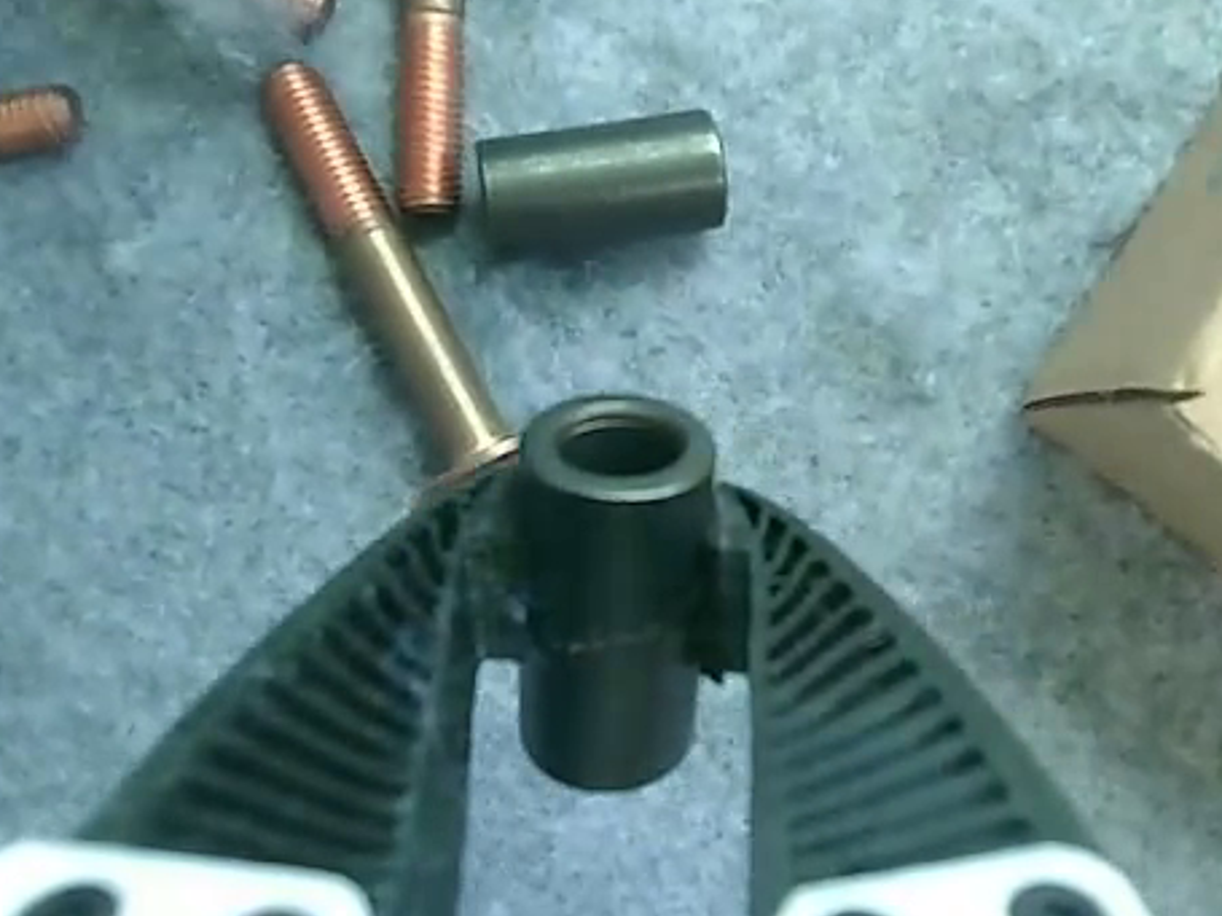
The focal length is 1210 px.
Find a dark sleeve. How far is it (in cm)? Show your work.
Location: (608, 589)
Opposite edges: (605, 395), (641, 786)
Size in the image = √((641 − 605)² + (786 − 395)²) = 393 px
True size ≈ 3.8 cm
Depth = focal length × true size / size in the image = 1210 × 3.8 / 393 = 11.7 cm
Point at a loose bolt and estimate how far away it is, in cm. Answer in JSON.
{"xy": [366, 256], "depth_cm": 17.3}
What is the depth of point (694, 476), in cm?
10.8
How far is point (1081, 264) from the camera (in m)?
0.187
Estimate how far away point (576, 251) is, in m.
0.182
